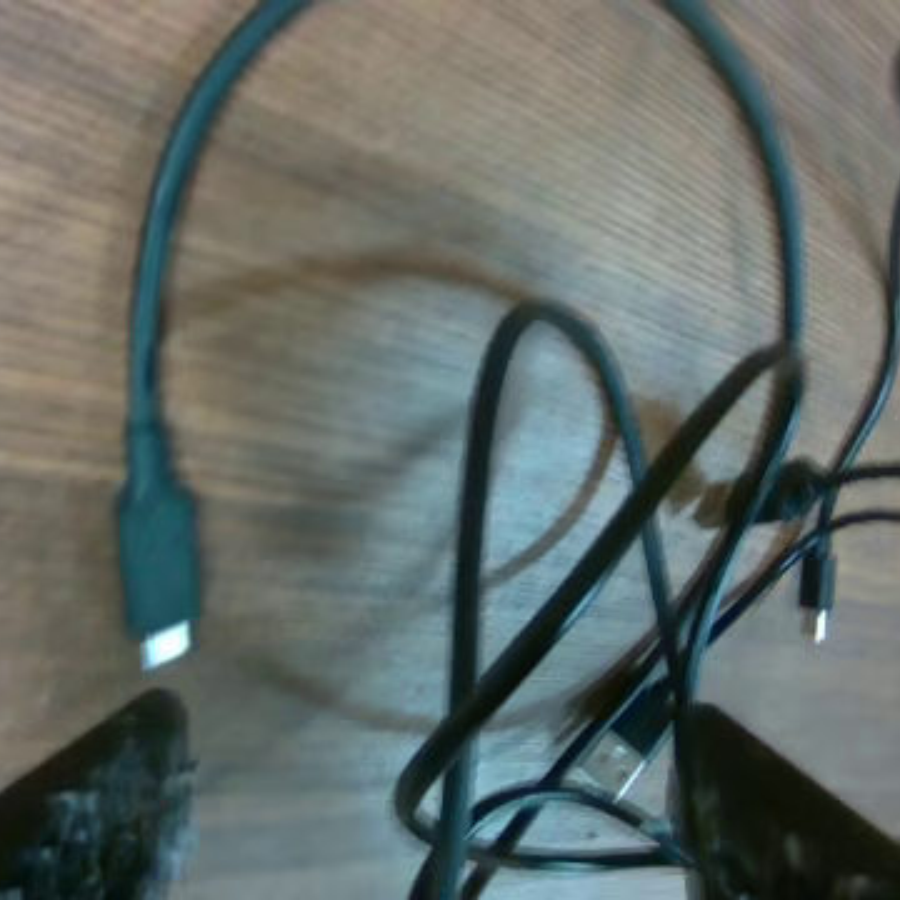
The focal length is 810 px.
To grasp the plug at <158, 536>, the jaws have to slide left.
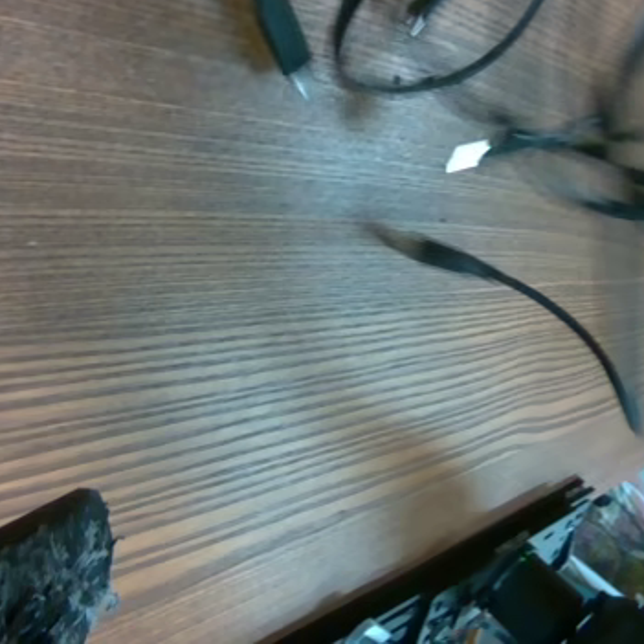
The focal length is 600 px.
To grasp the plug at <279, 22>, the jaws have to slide left.
